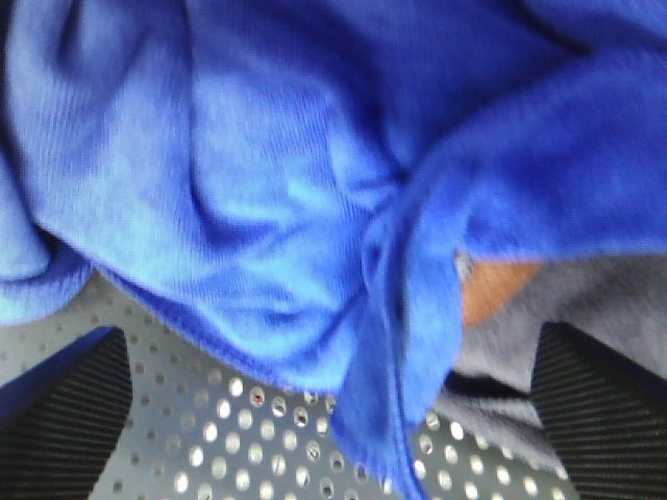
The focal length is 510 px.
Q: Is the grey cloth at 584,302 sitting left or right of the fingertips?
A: right
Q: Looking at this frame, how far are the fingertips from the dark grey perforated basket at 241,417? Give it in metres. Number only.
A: 0.110
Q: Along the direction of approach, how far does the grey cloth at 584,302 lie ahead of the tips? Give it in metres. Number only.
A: 0.032
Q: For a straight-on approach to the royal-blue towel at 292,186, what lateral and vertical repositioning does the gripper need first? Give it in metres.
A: left by 0.012 and up by 0.026
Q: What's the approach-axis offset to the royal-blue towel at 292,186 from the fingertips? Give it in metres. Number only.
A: 0.058
